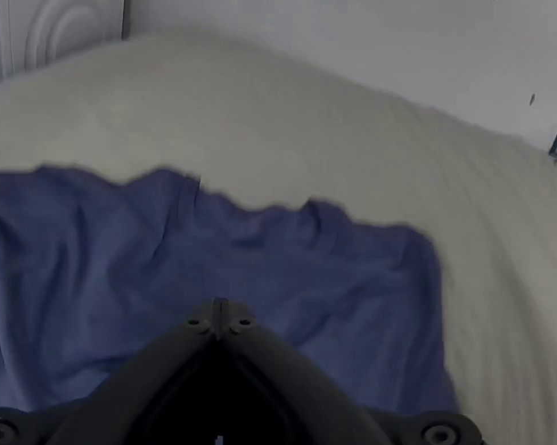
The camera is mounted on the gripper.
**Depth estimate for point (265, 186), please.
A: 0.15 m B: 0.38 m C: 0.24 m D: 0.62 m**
B

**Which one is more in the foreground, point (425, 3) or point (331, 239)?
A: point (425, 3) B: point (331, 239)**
B

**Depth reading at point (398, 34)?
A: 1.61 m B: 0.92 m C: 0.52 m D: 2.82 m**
B

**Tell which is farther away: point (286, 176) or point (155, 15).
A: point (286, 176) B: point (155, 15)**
B

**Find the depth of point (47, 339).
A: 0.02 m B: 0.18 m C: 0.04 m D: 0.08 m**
B

